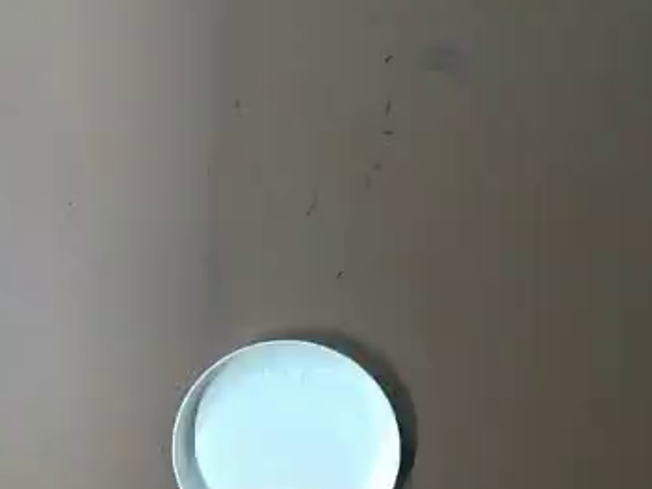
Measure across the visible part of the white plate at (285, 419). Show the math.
Physical size ≈ 18.3 cm
Opposite edges: (173, 452), (396, 424)
Size in pixels = √((396 − 173)² + (452 − 424)²) = 225 px
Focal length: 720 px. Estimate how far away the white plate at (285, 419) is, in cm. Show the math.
Depth = focal length × physical size ÷ size in pixels = 720 × 18.3 ÷ 225 = 58.6 cm
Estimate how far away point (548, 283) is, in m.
0.573
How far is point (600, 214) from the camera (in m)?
0.566
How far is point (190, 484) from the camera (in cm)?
59.3
